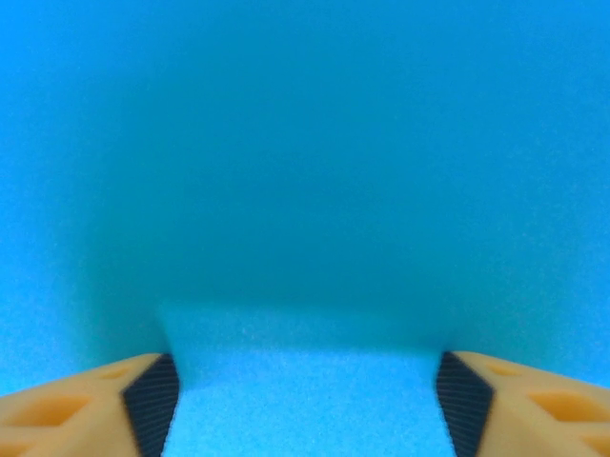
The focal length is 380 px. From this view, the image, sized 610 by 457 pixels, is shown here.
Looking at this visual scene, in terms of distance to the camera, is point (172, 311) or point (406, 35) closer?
point (406, 35)

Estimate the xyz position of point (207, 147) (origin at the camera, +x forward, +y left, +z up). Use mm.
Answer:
(73, 18, 16)

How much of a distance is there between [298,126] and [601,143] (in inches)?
2.32

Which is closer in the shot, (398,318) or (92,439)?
(92,439)

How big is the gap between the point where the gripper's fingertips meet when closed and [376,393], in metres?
0.019

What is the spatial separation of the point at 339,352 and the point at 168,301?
4.2 cm

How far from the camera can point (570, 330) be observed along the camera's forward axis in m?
0.088

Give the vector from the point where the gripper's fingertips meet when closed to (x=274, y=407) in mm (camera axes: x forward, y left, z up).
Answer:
(4, 8, -11)

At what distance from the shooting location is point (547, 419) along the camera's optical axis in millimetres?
60

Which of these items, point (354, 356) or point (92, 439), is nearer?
point (92, 439)

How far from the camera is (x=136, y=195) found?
76 mm

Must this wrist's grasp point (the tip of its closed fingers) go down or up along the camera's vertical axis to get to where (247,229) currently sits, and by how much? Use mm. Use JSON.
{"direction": "up", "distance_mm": 35}

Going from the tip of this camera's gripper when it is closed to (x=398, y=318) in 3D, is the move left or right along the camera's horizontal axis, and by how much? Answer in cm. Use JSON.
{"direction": "right", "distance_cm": 2.1}

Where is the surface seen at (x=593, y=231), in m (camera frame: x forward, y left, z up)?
(0.079, -0.062, 0.000)

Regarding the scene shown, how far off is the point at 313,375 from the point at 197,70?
0.073m

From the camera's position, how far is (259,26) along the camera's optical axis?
0.065 metres

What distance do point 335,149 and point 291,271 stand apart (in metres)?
0.028

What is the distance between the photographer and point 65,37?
6.6cm

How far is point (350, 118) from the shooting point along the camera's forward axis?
7.0 centimetres

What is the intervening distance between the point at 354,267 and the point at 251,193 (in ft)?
0.089

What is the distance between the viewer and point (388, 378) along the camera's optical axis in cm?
9.3

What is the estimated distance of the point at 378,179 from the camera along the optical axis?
2.94 inches

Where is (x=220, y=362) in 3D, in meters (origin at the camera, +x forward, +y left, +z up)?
(0.092, 0.020, -0.033)

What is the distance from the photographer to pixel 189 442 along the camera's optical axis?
10.2 centimetres
